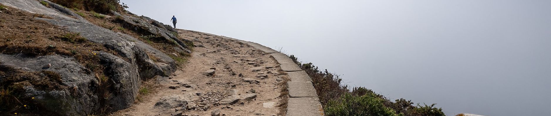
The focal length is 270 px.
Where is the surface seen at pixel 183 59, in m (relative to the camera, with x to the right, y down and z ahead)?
(-2.48, 0.05, 7.39)

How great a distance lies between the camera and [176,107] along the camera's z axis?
409 cm

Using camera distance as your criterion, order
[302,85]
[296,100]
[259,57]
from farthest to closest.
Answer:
[259,57] > [302,85] > [296,100]

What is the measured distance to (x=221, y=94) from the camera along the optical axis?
496cm

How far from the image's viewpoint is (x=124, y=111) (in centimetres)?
371

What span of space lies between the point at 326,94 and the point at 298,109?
3.89ft

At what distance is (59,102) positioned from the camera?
9.40ft

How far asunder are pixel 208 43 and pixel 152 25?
2550 mm

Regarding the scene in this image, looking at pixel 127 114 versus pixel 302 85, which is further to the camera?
pixel 302 85

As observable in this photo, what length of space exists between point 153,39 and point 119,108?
5141 millimetres

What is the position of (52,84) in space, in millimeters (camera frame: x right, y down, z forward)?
(-2407, 283, 2951)

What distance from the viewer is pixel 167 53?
7.38 m

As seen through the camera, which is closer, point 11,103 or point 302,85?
point 11,103

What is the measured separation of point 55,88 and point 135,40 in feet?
14.6

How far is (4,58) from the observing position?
3162mm

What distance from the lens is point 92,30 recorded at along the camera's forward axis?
17.4 feet

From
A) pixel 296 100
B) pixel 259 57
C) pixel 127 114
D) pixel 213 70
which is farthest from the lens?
pixel 259 57

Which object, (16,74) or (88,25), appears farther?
(88,25)

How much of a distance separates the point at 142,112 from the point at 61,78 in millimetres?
1069

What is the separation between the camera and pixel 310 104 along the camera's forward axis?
4319 mm

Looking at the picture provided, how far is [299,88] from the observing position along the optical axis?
5150 millimetres

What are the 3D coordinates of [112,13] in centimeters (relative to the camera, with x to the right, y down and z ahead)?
(-622, -171, 1042)

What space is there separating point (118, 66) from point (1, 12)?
3.40 meters
